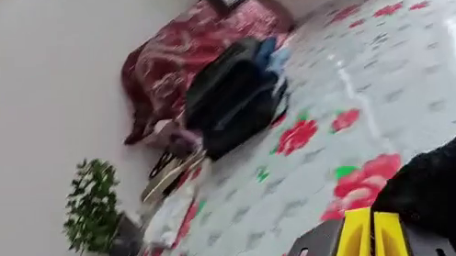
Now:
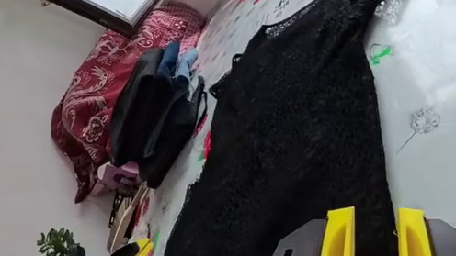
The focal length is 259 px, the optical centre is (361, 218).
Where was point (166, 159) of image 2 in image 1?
[234, 139]
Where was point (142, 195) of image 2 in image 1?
[195, 162]
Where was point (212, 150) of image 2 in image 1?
[284, 146]
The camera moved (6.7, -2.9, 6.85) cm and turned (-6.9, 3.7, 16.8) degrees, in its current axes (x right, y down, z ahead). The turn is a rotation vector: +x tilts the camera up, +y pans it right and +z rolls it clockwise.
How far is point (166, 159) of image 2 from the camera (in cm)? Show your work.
Match in image 1: (234, 139)
Lens distortion: too large to triangulate
Estimated depth: about 72.5 cm
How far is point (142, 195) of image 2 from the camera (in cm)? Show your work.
Match in image 1: (195, 162)
Lens distortion: too large to triangulate
Estimated depth: about 91.3 cm
